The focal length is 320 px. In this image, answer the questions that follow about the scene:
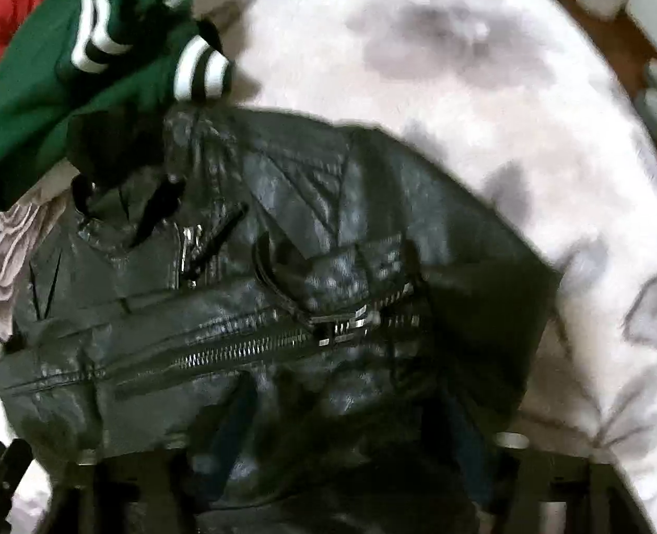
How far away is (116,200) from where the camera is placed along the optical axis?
203 mm

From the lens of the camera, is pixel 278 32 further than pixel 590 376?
Yes

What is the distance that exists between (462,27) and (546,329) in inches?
8.37

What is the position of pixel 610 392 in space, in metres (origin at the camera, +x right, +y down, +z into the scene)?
(0.150, 0.063, 0.113)

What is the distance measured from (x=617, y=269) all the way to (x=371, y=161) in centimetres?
14.9

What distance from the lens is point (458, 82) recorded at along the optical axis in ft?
0.554

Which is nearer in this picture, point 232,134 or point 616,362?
point 616,362

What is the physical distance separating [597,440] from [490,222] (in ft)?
0.442

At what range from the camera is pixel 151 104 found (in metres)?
0.184

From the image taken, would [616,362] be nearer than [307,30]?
Yes

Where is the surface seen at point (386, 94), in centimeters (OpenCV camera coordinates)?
(3.5, -10.9, 18.1)

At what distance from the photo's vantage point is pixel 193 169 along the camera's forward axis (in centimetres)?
18.8

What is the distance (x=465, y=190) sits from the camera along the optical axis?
0.149 meters

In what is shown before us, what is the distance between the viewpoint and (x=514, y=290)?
0.126m

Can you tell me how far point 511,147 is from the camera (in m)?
0.154

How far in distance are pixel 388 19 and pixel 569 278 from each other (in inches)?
8.64

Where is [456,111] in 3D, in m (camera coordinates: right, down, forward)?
(0.074, -0.094, 0.166)

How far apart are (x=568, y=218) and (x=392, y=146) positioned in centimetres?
10.4

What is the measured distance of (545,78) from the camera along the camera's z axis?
154 mm

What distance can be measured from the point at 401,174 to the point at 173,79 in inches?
6.77

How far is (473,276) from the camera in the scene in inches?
5.10
